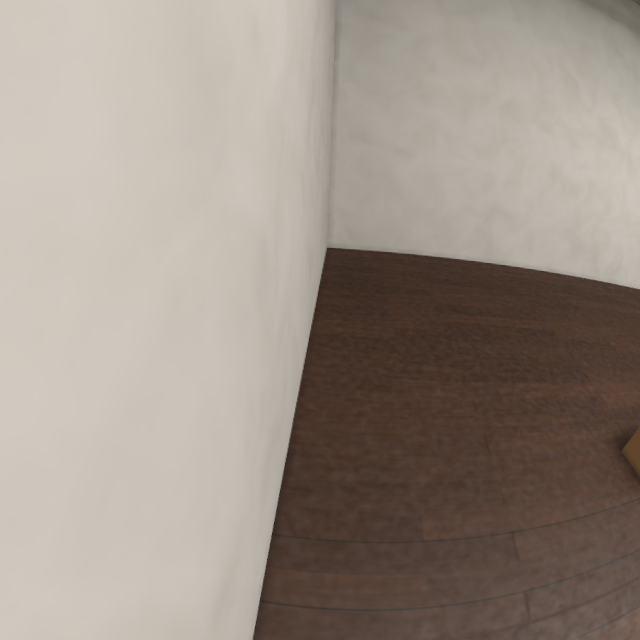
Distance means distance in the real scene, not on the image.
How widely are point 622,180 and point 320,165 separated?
3843 mm

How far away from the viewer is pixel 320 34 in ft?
4.23

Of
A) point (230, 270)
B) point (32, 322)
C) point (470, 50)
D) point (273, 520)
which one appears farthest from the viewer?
point (470, 50)

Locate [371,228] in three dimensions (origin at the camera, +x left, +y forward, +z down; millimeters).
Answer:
(-542, 3350, -963)

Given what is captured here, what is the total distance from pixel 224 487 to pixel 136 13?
64.3 cm

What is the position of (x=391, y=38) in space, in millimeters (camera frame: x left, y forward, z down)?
(-681, 2281, -2680)

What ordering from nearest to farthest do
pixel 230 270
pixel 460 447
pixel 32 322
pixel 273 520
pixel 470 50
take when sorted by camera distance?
pixel 32 322
pixel 230 270
pixel 273 520
pixel 460 447
pixel 470 50

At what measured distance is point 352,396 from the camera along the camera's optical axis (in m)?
1.62

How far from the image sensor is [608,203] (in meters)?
2.77

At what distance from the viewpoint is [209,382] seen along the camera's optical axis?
1.443ft

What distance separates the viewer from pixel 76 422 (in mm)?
177

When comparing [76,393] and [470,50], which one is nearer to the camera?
[76,393]

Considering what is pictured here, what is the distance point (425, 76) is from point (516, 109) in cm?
101.6

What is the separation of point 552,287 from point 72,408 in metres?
3.89

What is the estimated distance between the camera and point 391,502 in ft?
3.66

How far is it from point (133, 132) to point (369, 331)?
1994 mm

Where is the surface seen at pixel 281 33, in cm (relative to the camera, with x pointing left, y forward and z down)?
(9.3, 58.2, -69.3)

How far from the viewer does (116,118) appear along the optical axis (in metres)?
0.18

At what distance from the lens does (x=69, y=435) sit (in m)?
0.17

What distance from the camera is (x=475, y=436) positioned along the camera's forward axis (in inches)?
54.36

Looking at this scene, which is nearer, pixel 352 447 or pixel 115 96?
pixel 115 96

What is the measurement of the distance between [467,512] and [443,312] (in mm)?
1599
